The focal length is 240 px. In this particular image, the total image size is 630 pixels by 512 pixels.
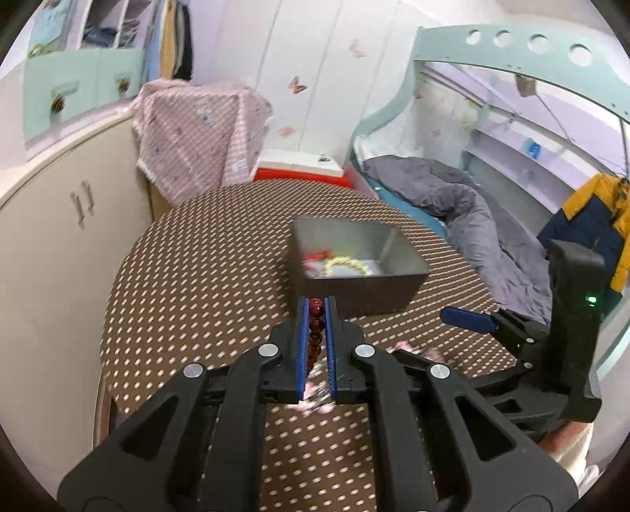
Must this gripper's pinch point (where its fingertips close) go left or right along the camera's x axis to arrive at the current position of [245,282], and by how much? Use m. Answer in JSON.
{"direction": "left", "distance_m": 0.078}

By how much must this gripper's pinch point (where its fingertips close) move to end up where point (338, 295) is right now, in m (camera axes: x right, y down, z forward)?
(0.021, 0.012, 0.091)

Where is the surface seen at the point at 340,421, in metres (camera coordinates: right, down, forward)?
(0.020, 0.146, 0.161)

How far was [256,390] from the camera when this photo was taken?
59mm

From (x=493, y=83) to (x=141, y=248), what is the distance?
8.518 feet

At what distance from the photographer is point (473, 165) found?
1.839 meters

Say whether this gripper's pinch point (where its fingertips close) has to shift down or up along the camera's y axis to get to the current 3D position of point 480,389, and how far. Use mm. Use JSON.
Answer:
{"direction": "down", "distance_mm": 48}

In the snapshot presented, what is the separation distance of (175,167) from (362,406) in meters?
1.070

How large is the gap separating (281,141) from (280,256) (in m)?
1.518

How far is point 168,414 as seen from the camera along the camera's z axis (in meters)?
0.047

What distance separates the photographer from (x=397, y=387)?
59 millimetres

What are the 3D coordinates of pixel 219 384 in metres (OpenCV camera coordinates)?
(-0.031, 0.045, 0.064)

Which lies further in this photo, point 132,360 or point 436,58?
point 436,58

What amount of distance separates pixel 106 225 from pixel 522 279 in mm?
1655

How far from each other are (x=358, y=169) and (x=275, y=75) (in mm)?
858

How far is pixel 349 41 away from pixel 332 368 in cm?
181.9

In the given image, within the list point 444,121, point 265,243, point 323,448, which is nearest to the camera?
point 323,448

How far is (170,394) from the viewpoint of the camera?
51mm

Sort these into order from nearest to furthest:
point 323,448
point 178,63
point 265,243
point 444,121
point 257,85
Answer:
point 323,448, point 265,243, point 178,63, point 257,85, point 444,121

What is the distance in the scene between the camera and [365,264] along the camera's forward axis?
1.077ft

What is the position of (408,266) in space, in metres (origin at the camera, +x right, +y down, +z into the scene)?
(0.111, 0.026, 0.278)

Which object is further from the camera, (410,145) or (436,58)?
(410,145)

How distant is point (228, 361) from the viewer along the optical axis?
183 mm

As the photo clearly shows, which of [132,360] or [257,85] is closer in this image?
[132,360]

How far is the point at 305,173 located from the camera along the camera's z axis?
1.476m

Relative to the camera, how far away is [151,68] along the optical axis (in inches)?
26.97

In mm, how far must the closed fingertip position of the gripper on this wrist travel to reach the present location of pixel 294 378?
62
